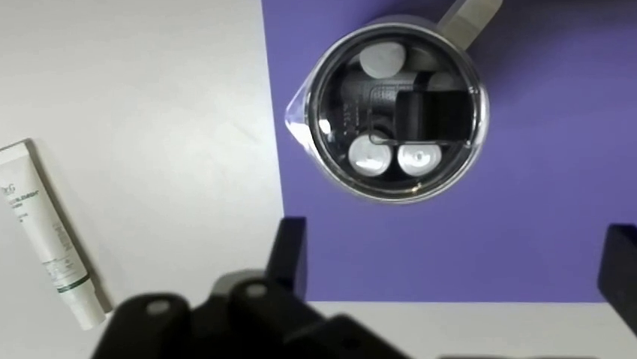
Report the depth value at point 523,108. In mm, please. A rough figure will do. Return JSON. Answer: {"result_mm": 335}
How far into the scene is the black slider near 434,117, counting from the camera? In mm, please. A rough figure will do. Return JSON. Answer: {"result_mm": 252}
Give me the range from the camera to point 553,317. In mm, please. A rough figure will do. Return JSON. Answer: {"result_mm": 377}
distance from the black slider near 434,117 to point 58,81? In mm, please. A rough figure will do. Return JSON. Answer: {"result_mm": 263}
Along the viewing direction, how far away is point 431,3? In mm, please. A rough figure will do. Return JSON. Answer: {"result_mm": 324}
camera distance: point 58,81 less than point 84,354? Return JSON. Answer: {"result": true}
From this vantage point, how far off is point 286,242? In mm, please. A rough figure will do. Return JSON. Answer: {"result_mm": 141}
